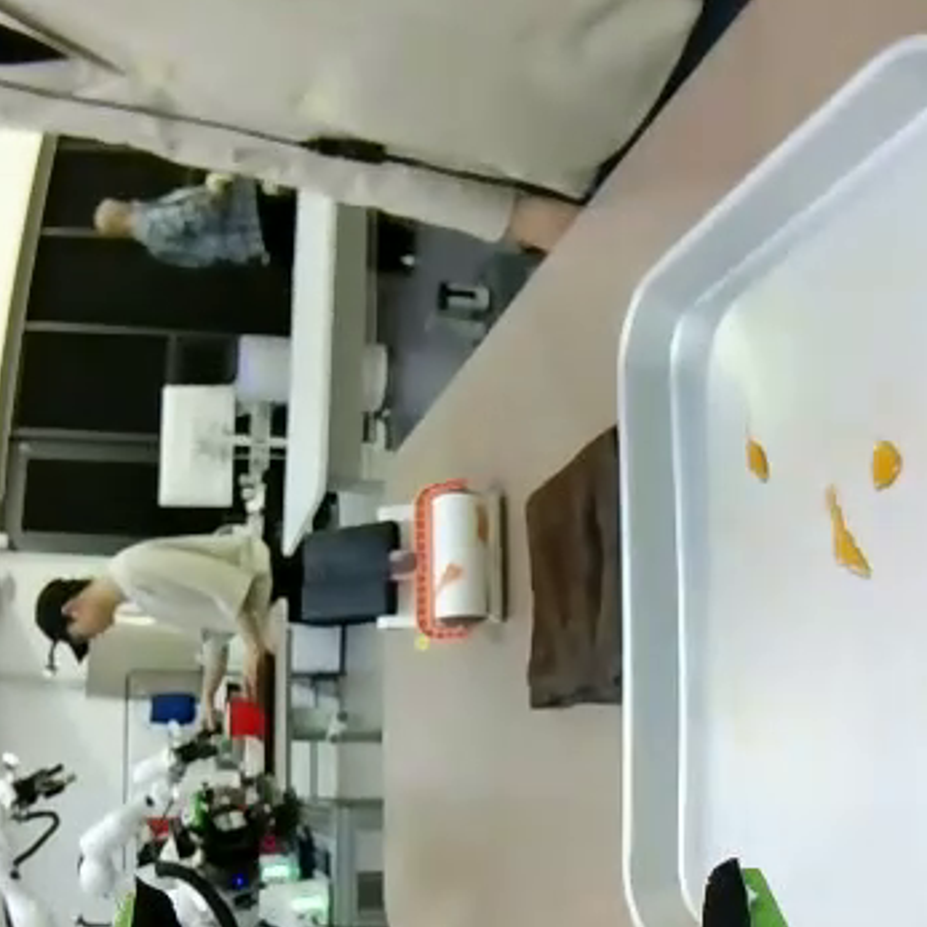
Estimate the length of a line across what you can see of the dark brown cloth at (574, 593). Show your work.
Real size ~ 16.3 cm
Edges: (572, 461), (576, 704)
Size in the image = sqrt((576 - 572)**2 + (704 - 461)**2) = 243 px
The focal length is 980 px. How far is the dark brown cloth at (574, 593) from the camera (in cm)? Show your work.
Distance from the camera = focal length * real size / size in the image = 980 * 16.3 / 243 = 65.7 cm
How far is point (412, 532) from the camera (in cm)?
83.8
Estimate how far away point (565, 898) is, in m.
0.651
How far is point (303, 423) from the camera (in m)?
2.241
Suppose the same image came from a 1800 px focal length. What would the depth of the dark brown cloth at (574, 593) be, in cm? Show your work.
Distance from the camera = focal length * real size / size in the image = 1800 * 16.3 / 243 = 120.7 cm
